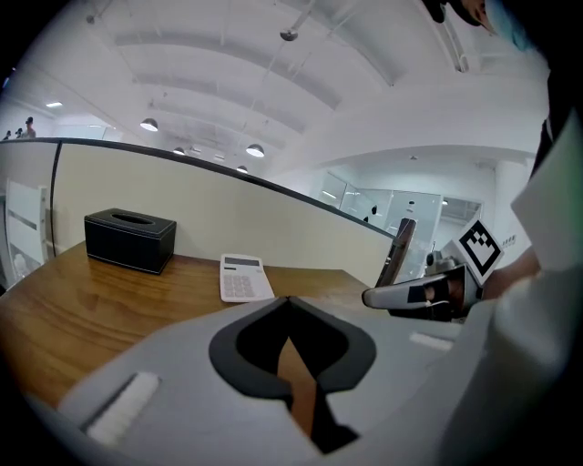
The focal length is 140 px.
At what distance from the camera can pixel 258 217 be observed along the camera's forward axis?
41.8cm

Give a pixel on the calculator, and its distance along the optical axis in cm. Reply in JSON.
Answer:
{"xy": [243, 278], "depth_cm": 31.6}

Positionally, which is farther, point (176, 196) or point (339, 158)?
point (339, 158)

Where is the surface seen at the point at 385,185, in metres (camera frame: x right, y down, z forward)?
(2.591, -1.253, 3.191)

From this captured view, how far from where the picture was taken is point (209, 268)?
337 millimetres

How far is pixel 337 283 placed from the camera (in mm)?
504

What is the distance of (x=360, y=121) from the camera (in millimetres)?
1959

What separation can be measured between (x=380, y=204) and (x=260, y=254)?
4.16 metres

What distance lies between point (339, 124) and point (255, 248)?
3.26 m

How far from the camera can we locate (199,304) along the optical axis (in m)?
0.21

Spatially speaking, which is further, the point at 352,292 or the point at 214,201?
the point at 352,292

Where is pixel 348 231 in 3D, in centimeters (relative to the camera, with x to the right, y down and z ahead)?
(27.9, 0.2, 62.8)

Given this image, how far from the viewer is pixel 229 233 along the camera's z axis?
0.39m

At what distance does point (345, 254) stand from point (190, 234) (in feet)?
2.15

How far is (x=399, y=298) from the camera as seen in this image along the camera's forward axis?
0.13 meters

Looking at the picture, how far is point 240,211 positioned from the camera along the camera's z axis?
1.276 ft

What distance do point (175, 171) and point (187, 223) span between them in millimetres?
143

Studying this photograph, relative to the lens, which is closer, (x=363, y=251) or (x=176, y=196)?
(x=176, y=196)
